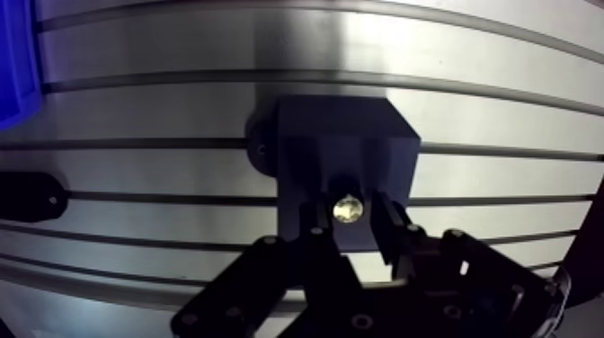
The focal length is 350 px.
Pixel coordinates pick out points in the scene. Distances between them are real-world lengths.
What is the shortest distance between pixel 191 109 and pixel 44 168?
0.521 ft

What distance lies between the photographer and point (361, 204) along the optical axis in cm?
17.8

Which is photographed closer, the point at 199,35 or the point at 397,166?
the point at 397,166

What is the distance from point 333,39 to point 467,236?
147 mm

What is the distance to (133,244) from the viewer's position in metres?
0.296

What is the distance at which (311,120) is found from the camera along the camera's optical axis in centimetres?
18.6

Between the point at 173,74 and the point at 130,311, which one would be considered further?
the point at 130,311

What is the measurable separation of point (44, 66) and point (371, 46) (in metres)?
0.244

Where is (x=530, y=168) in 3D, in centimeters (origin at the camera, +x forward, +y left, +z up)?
(25.9, -22.0, 0.4)

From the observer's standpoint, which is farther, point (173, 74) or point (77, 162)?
point (77, 162)

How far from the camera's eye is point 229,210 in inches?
10.86

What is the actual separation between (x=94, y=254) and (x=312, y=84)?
0.266m

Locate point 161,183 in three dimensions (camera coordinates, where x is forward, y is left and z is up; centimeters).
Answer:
(26.3, 10.2, -0.9)

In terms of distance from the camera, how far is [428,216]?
281mm

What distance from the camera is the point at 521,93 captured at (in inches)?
9.05

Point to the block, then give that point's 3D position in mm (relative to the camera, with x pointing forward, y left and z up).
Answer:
[341,144], at (171, -26, 14)

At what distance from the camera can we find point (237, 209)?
27.5cm

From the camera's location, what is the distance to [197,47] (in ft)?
0.692
